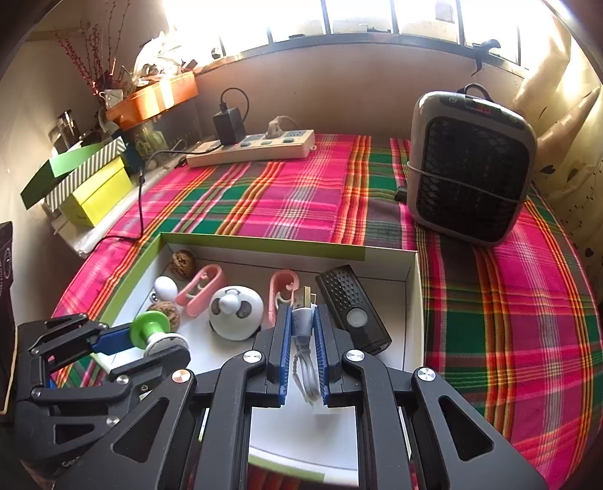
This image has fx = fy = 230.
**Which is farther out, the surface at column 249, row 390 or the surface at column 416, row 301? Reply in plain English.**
Farther: the surface at column 416, row 301

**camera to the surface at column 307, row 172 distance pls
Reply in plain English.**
I'd say 31.3 cm.

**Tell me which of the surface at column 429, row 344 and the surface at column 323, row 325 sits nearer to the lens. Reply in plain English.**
Looks like the surface at column 323, row 325.

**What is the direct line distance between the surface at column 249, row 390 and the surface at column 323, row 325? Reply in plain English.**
Roughly 4.5 cm in a straight line.

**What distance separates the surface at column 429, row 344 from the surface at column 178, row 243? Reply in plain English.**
They're about 24.0 cm apart.

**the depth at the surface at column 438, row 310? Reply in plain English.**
Maybe 15.0 cm.

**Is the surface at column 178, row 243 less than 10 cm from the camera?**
No

